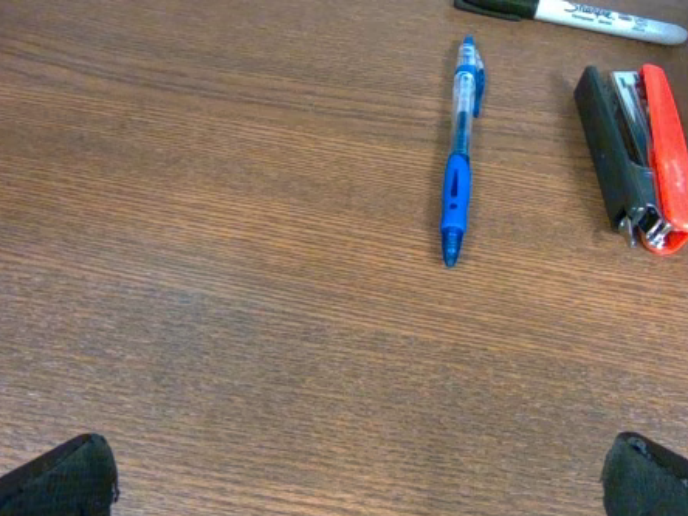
pre-approach end effector alignment for the blue pen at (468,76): Right 5.3 centimeters and up 5.3 centimeters.
the blue pen forward offset from fingertips along the gripper's axis: 20.5 centimeters.
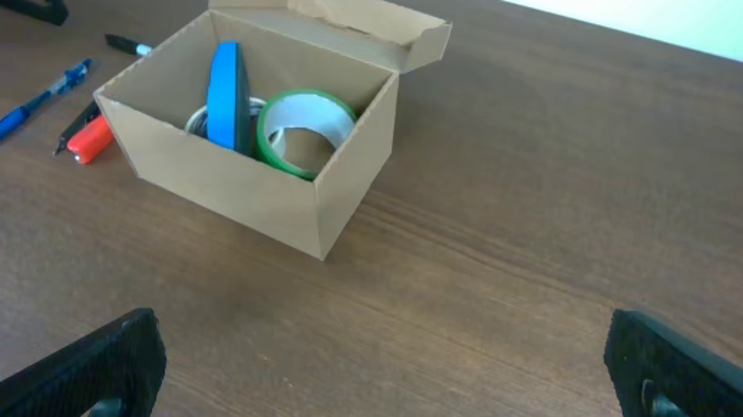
the tape roll at (311,111) forward offset from fingertips along the gripper's axis: 32.6 centimeters.
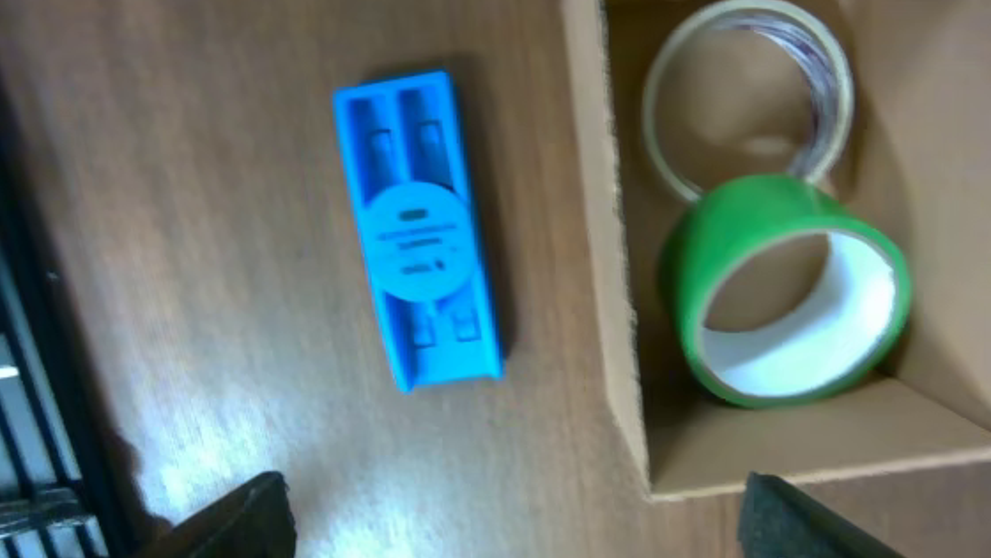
the green tape roll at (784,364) forward offset from fingertips along the gripper's axis: 15.6 centimeters.
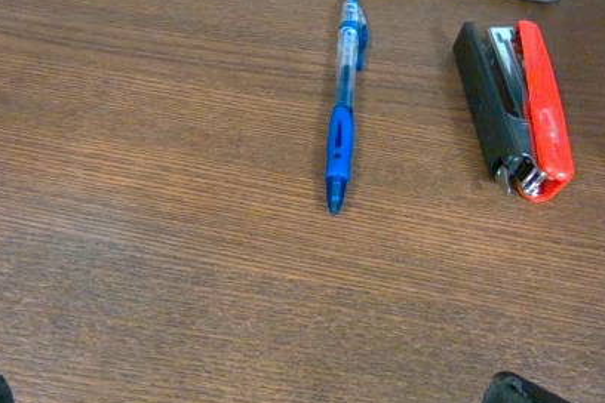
the blue pen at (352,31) forward offset from fingertips along the gripper's axis: 20.5 centimeters.
